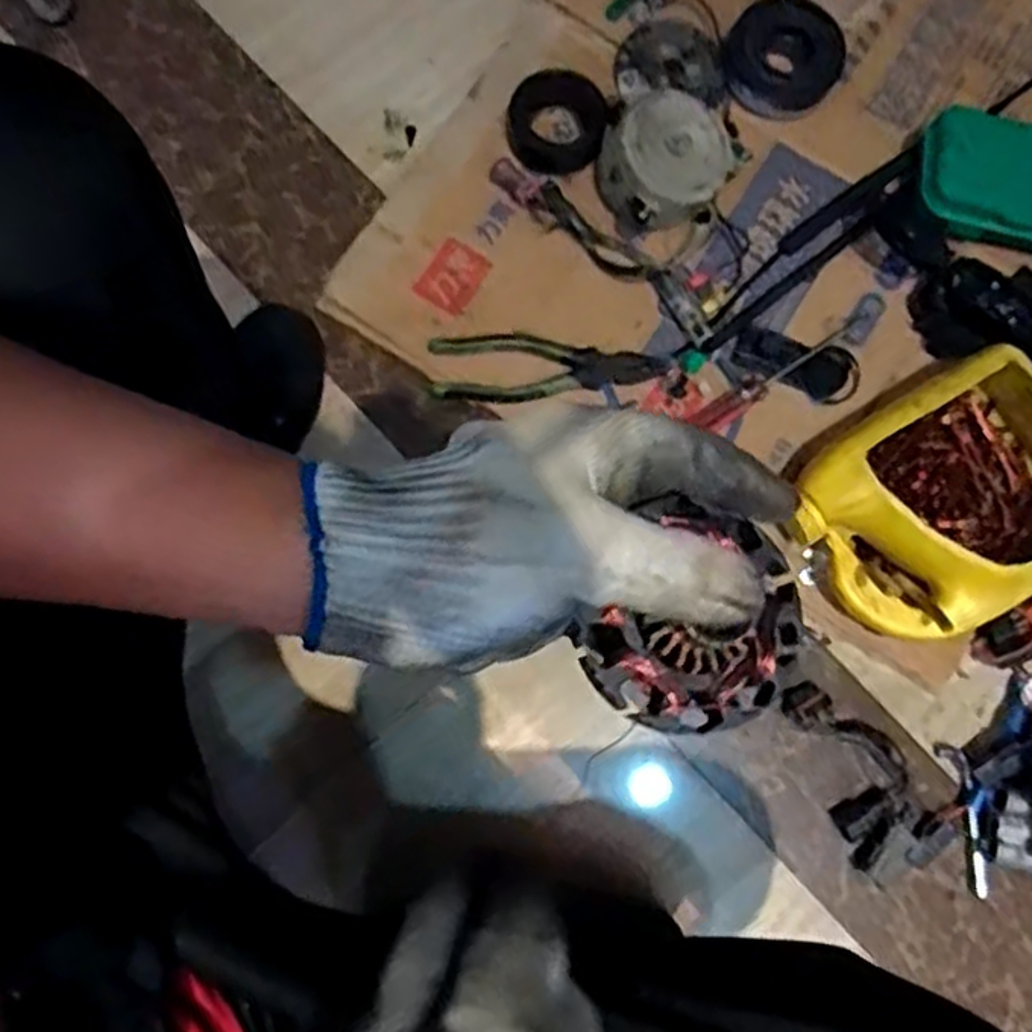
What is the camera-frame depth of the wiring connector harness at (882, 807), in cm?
77.1
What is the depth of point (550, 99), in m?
0.86
